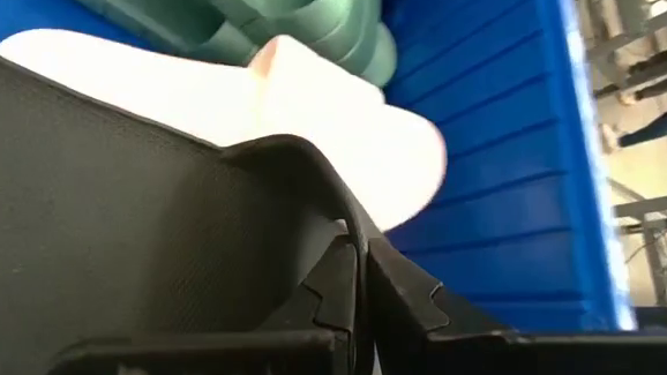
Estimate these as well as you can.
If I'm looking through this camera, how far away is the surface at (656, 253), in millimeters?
2319 mm, roughly.
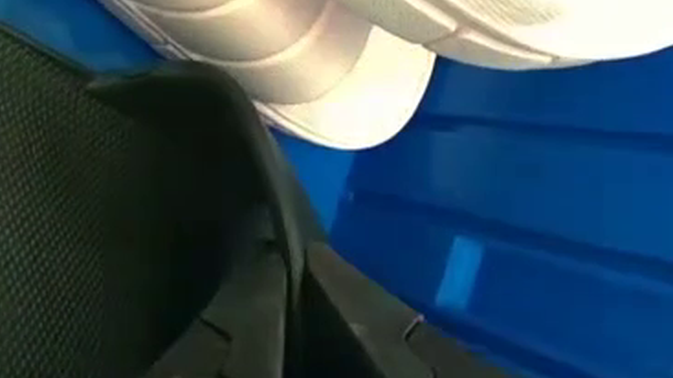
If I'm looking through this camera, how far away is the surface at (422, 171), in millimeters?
212 mm, roughly.
